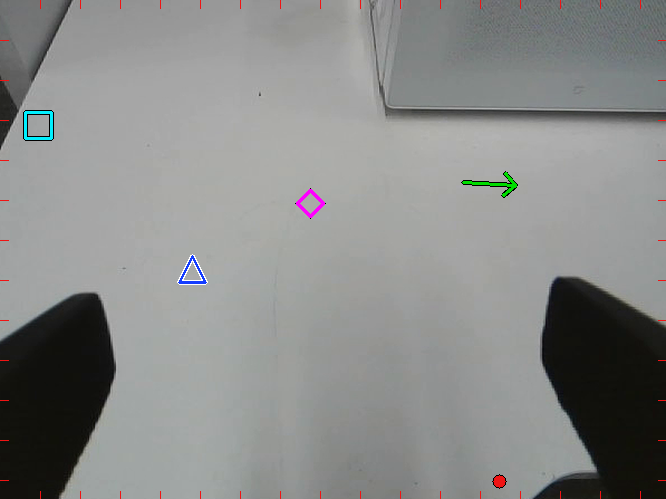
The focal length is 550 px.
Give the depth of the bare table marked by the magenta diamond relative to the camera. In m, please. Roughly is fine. 0.47 m
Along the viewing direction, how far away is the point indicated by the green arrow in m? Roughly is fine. 0.49 m
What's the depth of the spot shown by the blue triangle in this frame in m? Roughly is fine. 0.42 m
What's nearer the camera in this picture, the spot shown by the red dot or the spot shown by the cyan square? the spot shown by the red dot
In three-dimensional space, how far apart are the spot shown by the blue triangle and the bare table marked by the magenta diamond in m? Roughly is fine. 0.11 m
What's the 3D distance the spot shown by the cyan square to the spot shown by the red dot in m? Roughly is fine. 0.48 m
